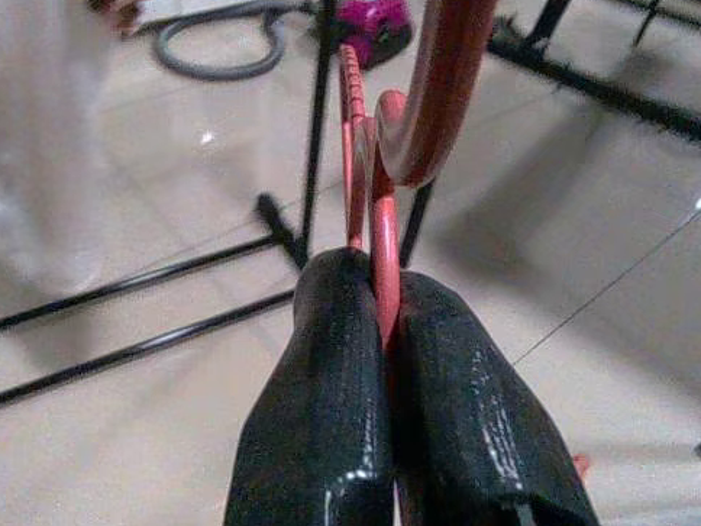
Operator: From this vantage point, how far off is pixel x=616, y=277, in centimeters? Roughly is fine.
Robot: The camera sees pixel x=616, y=277 at a depth of 112 centimeters.
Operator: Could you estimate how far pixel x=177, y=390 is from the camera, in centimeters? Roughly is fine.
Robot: The depth of pixel x=177, y=390 is 88 centimeters.
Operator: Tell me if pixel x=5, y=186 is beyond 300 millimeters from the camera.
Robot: Yes
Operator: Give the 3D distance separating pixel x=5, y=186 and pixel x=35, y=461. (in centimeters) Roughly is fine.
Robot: Pixel x=5, y=186 and pixel x=35, y=461 are 39 centimeters apart.
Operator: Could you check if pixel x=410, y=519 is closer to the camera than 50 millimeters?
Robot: No
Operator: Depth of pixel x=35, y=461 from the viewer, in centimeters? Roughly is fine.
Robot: Seen from the camera, pixel x=35, y=461 lies at a depth of 80 centimeters.
